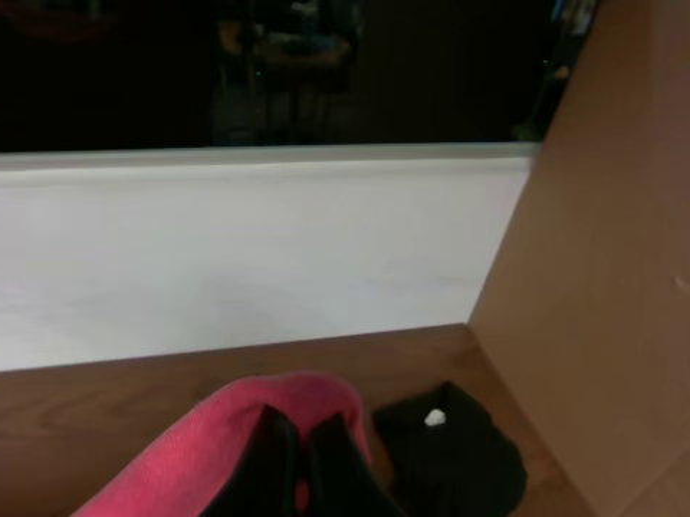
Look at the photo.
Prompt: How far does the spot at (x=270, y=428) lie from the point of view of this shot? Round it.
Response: 7 centimetres

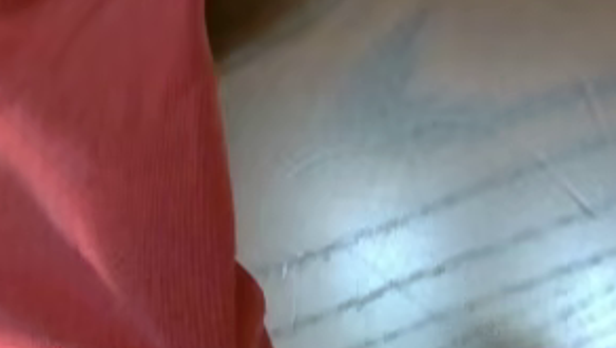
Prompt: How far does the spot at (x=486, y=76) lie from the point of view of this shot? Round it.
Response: 20 centimetres

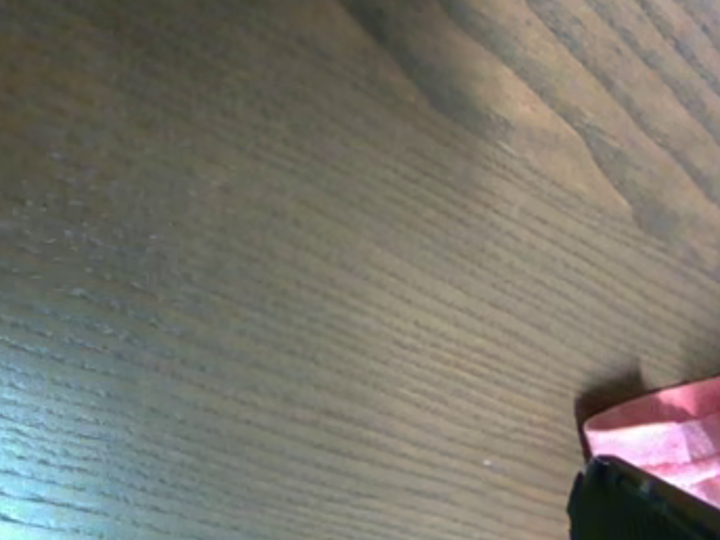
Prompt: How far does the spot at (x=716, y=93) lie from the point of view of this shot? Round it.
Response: 23 centimetres

